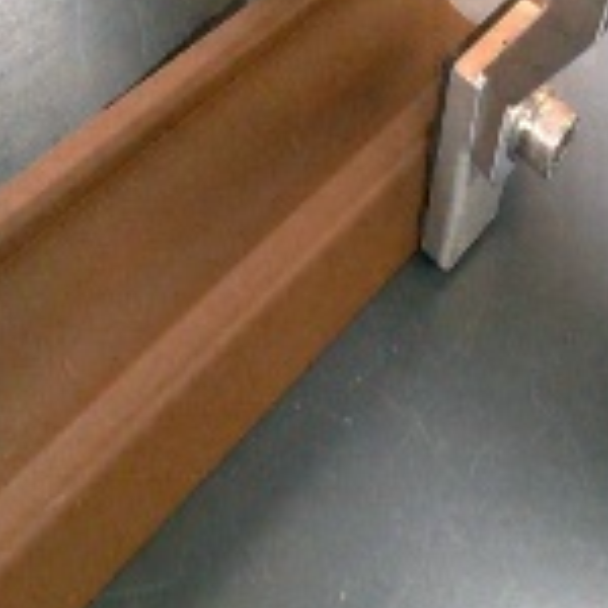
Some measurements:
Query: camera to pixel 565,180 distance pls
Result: 147 mm.
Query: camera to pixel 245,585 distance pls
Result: 110 mm.
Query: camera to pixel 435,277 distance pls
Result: 137 mm.
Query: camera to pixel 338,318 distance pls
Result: 127 mm.
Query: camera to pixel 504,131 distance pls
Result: 117 mm.
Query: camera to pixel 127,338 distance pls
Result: 123 mm.
